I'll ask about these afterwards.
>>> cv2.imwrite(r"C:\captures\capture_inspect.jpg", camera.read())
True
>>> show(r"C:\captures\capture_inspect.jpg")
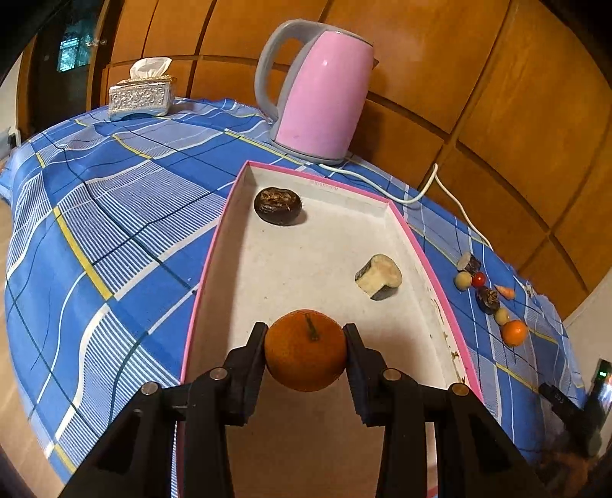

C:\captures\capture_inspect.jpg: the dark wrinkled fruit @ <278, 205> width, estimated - 0.044 m.
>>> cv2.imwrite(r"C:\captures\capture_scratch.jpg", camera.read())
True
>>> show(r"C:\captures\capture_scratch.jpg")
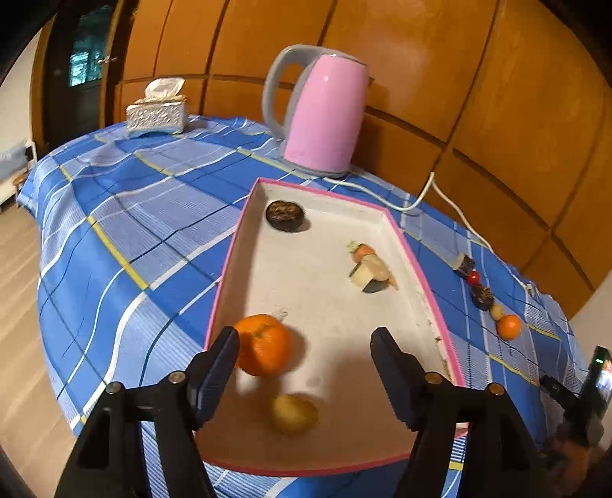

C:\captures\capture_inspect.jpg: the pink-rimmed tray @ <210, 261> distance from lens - 0.129 m.
